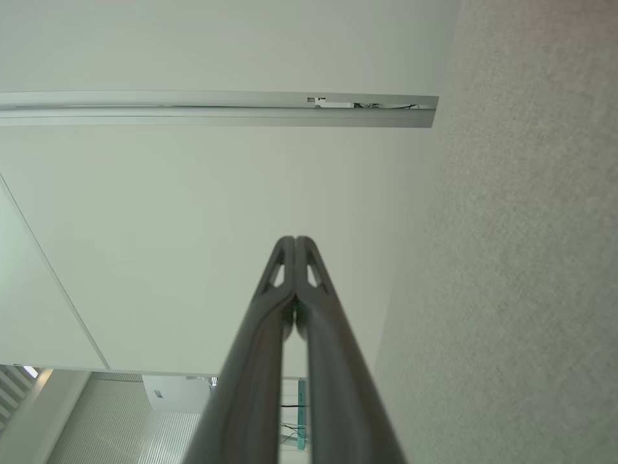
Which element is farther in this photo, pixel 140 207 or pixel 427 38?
pixel 140 207

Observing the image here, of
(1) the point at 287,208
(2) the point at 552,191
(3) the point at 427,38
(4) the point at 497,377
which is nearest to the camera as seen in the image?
(2) the point at 552,191

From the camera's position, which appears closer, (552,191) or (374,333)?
(552,191)

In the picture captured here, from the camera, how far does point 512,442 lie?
19.6 cm

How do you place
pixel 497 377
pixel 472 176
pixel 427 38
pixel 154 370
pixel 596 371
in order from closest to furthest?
1. pixel 596 371
2. pixel 497 377
3. pixel 472 176
4. pixel 427 38
5. pixel 154 370

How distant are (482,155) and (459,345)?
156 mm

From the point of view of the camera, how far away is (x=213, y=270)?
90.2 centimetres

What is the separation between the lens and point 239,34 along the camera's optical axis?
558 mm

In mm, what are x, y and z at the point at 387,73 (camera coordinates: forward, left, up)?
(596, -149, 302)

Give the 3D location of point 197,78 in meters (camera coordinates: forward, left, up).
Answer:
(0.604, 0.218, 0.301)

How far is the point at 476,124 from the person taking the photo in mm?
250

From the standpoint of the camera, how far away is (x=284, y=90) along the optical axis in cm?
61.5

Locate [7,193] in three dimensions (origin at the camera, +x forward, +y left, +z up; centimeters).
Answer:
(75.7, 77.3, 9.8)

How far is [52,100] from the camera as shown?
0.631 m

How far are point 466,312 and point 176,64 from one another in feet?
2.092

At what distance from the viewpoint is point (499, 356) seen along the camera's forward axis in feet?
0.694

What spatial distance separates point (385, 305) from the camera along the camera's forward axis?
0.971 meters

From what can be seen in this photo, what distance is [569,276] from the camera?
15.8 cm

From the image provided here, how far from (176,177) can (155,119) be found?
136mm

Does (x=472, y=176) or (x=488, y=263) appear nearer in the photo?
(x=488, y=263)

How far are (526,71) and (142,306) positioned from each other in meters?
1.107

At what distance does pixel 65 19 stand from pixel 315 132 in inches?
20.14

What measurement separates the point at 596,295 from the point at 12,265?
1285mm
